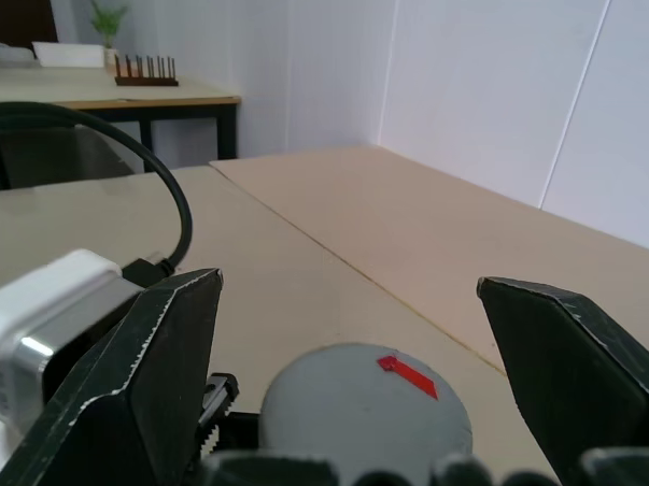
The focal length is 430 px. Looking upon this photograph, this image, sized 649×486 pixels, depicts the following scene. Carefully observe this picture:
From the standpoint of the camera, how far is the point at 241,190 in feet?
2.127

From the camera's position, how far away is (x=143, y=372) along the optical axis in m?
0.061

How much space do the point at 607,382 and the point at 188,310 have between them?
0.233 ft

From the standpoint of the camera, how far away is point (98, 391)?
56 millimetres

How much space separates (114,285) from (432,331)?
306 millimetres

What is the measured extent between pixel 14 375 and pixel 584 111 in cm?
72.3

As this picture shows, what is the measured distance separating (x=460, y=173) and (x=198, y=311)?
0.776 metres

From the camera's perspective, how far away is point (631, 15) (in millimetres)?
555

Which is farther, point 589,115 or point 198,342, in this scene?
point 589,115

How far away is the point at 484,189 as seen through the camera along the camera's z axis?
2.526ft

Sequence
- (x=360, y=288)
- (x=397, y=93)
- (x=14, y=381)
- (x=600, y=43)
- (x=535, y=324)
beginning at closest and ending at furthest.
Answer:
(x=535, y=324) < (x=14, y=381) < (x=360, y=288) < (x=600, y=43) < (x=397, y=93)

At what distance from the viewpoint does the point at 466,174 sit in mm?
787

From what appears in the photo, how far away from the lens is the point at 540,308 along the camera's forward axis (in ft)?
0.258

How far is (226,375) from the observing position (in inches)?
6.96

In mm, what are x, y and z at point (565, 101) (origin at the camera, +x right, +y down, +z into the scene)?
(360, -212, 634)

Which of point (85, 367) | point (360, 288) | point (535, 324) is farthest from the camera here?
point (360, 288)

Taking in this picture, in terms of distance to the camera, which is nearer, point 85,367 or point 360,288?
point 85,367

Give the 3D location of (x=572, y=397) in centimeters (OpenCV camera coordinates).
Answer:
(4.2, 2.6, 7.1)

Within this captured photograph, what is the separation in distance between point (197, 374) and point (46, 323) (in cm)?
5.2

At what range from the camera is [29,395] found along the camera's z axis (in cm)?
10.4

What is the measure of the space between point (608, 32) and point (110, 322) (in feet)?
2.330

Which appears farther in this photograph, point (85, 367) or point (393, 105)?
point (393, 105)

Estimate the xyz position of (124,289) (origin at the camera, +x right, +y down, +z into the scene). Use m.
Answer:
(-0.062, 0.015, 0.129)
